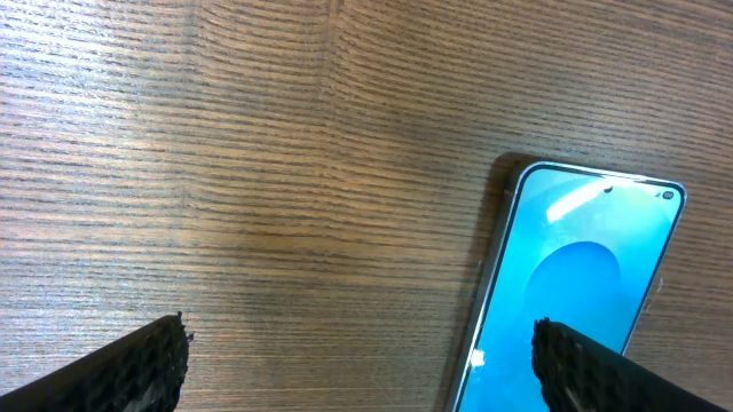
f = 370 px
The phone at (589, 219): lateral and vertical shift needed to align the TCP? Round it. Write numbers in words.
right: eight centimetres, up: one centimetre

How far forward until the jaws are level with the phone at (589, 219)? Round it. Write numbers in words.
five centimetres

